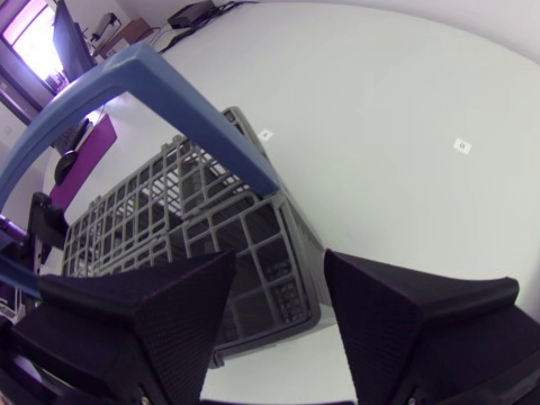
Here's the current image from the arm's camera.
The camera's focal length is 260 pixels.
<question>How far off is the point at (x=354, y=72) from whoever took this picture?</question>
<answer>304 millimetres</answer>
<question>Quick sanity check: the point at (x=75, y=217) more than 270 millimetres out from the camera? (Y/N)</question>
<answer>Y</answer>
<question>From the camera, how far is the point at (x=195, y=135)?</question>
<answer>95 millimetres</answer>
